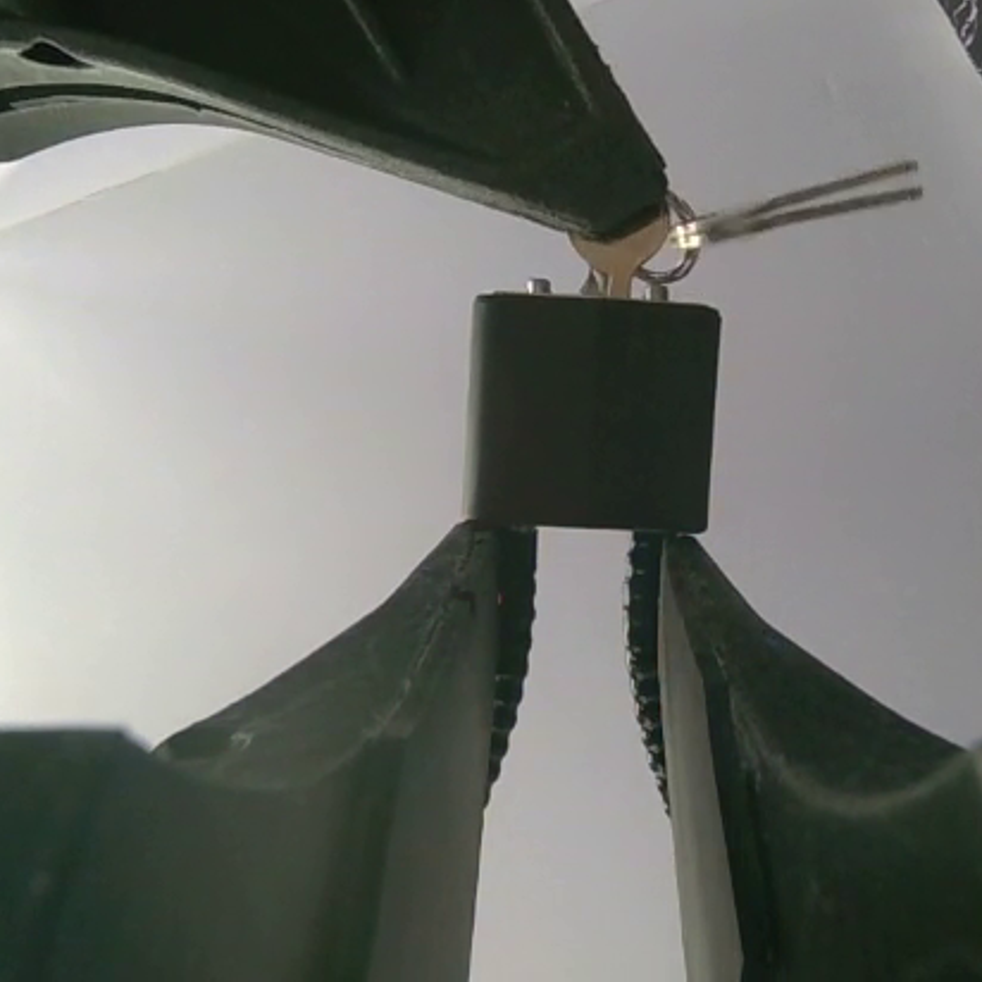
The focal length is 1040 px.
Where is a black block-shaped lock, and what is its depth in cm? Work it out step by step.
Location: (592, 368)
Endpoints: (469, 407), (712, 419)
Apparent span = sqrt((712 - 469)^2 + (419 - 407)^2) = 243 px
Physical span ≈ 3.2 cm
Depth = focal length * physical span / apparent span = 1040 * 3.2 / 243 = 13.7 cm
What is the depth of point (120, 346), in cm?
91.7
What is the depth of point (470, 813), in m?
0.105
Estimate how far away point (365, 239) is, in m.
0.923
